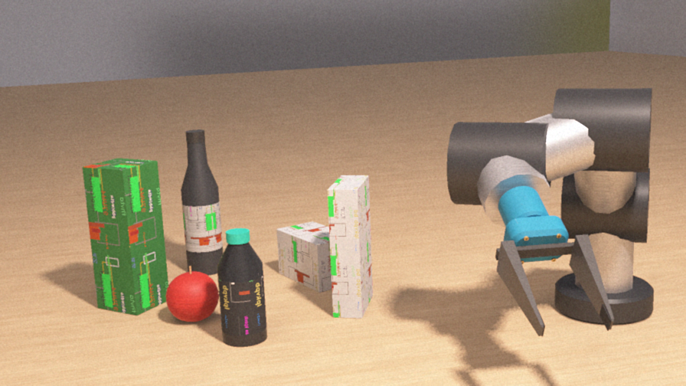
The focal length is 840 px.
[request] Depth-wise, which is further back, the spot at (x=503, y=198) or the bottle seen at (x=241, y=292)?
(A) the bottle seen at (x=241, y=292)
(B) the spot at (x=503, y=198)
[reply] A
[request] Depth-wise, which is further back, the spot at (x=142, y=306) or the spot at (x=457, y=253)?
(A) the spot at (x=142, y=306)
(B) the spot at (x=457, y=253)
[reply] B
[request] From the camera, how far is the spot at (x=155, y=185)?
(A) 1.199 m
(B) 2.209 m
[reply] A
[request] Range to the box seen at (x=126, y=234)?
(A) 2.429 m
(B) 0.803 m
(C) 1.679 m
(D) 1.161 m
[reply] D
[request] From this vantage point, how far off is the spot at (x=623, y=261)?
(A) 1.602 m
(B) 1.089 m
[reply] B
